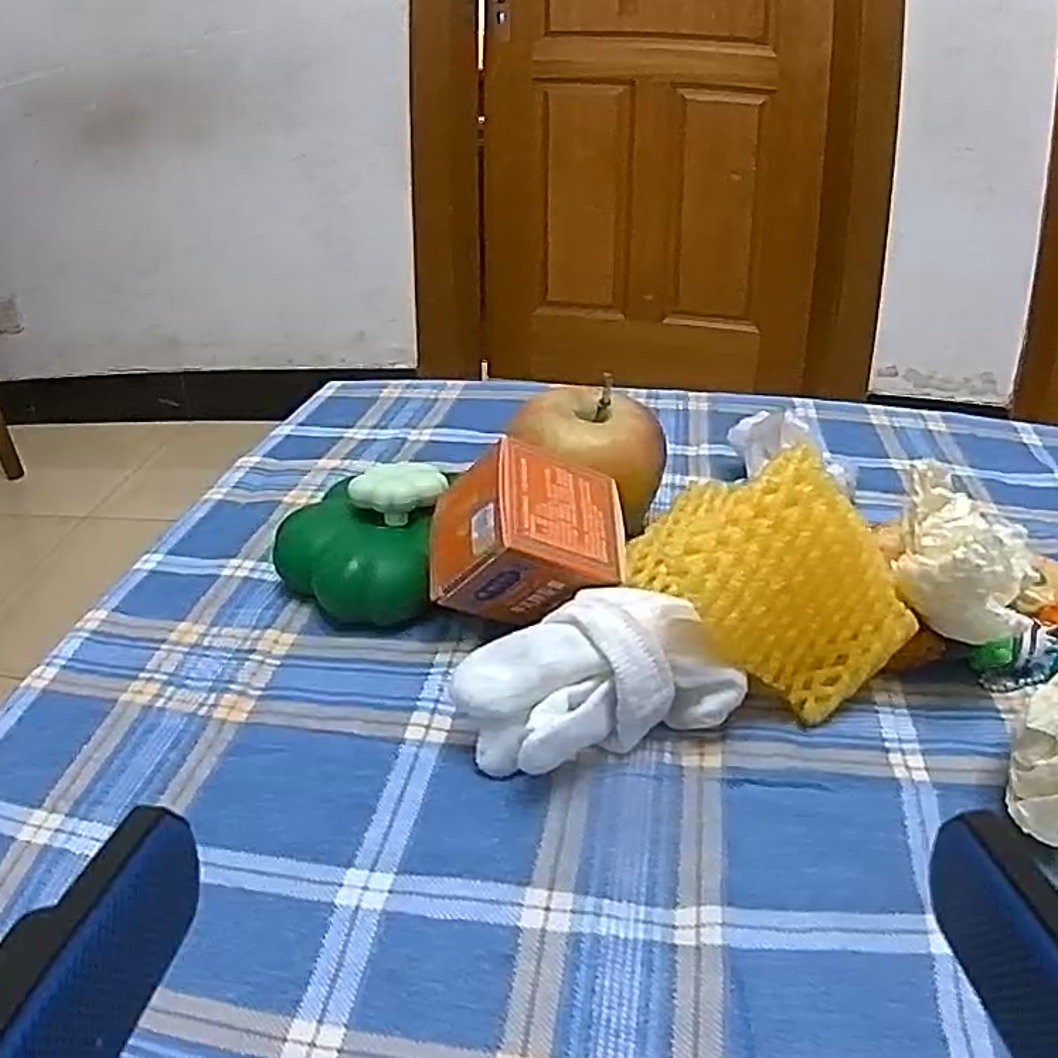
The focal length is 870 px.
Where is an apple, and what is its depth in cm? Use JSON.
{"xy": [599, 429], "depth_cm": 34.3}
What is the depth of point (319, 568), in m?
0.310
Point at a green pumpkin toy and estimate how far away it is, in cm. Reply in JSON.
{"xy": [356, 551], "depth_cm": 31.0}
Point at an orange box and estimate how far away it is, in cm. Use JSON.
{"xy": [529, 531], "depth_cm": 27.1}
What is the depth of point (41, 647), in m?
1.192
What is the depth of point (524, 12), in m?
1.685
